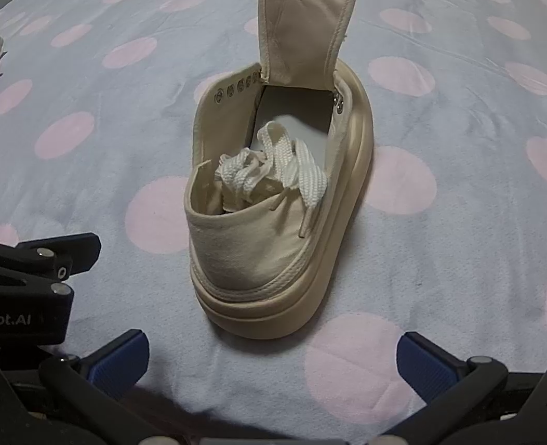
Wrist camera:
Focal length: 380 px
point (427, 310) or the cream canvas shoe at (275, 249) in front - the cream canvas shoe at (275, 249)
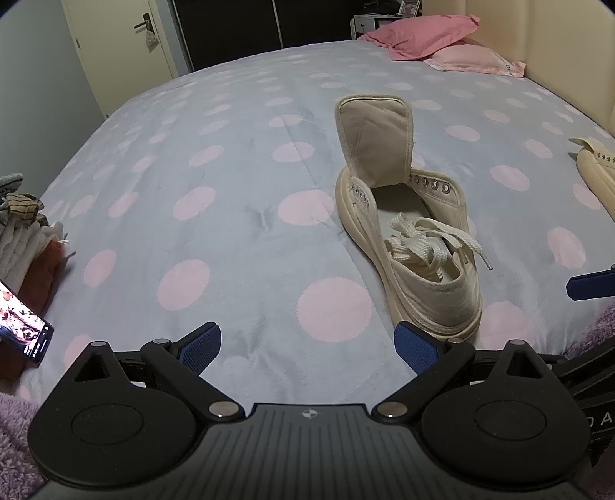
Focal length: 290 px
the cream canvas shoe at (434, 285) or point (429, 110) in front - the cream canvas shoe at (434, 285)
